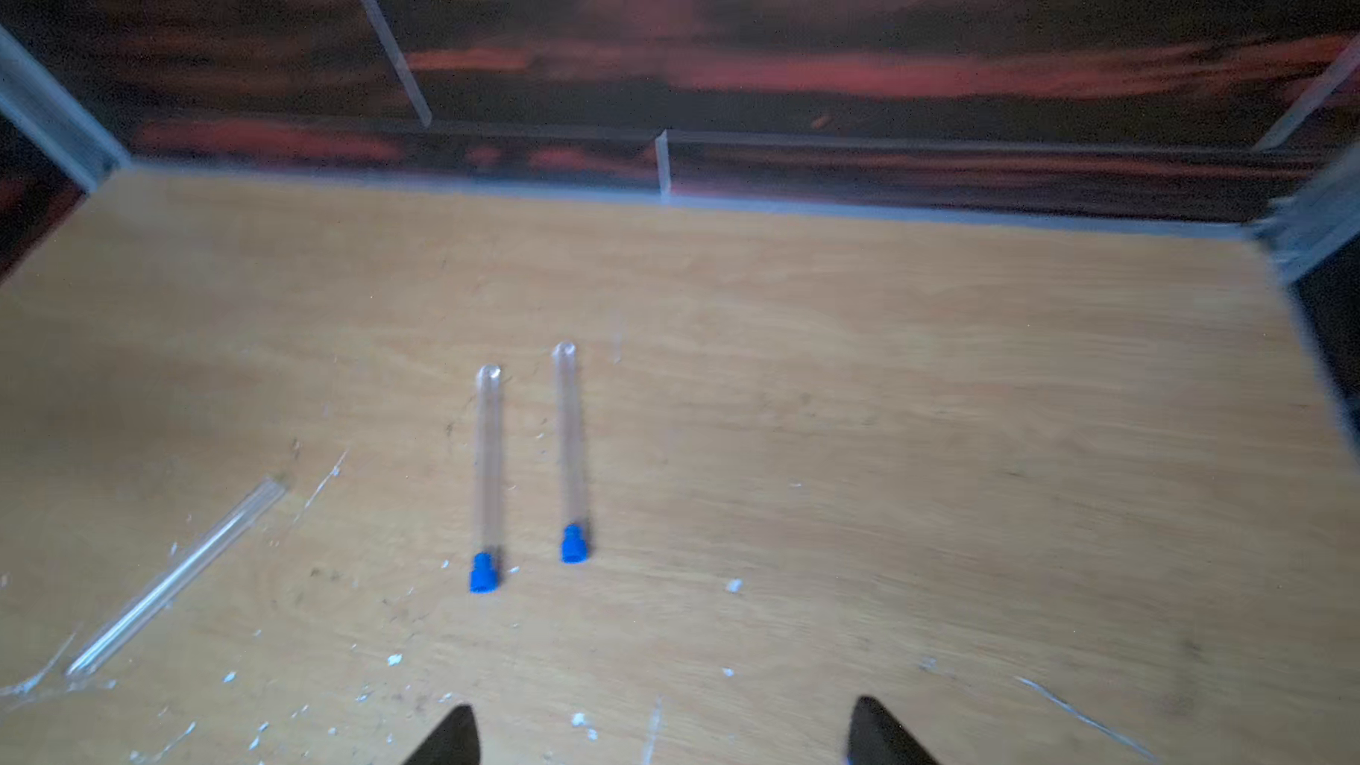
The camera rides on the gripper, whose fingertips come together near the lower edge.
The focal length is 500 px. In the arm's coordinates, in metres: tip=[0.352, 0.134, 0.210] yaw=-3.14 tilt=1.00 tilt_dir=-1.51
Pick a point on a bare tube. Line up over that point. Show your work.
Bare tube: pixel (209, 547)
Going straight down, the gripper lands at: (688, 750)
Offset right in the picture ≈ -0.331 m
Offset up in the picture ≈ 0.112 m
Picture right, in the arm's axes = (cos(yaw), sin(yaw)) = (cos(-3.14), sin(-3.14)) = (-1.000, -0.002)
Picture up, in the arm's axes = (-sin(yaw), cos(yaw)) = (0.002, -1.000)
Move = offset right · picture right + offset up · picture up = -0.331 · (-1.000, -0.002) + 0.112 · (0.002, -1.000) = (0.331, -0.111) m
Target = tip + move = (0.352, 0.134) + (0.331, -0.111) = (0.683, 0.023) m
Distance to move = √(0.331² + (-0.111)²) = 0.349 m
Already lined up (within 0.02 m)? 0.349 ≥ 0.02, so no
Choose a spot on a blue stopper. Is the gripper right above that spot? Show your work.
Blue stopper: pixel (572, 550)
Going straight down, the gripper lands at: (688, 750)
Offset right in the picture ≈ -0.069 m
Offset up in the picture ≈ 0.099 m
Picture right, in the arm's axes = (cos(yaw), sin(yaw)) = (cos(-3.14), sin(-3.14)) = (-1.000, -0.002)
Picture up, in the arm's axes = (-sin(yaw), cos(yaw)) = (0.002, -1.000)
Move = offset right · picture right + offset up · picture up = -0.069 · (-1.000, -0.002) + 0.099 · (0.002, -1.000) = (0.069, -0.099) m
Target = tip + move = (0.352, 0.134) + (0.069, -0.099) = (0.421, 0.035) m
Distance to move = √(0.069² + (-0.099)²) = 0.121 m
Lined up (within 0.02 m)? 0.121 ≥ 0.02, so no
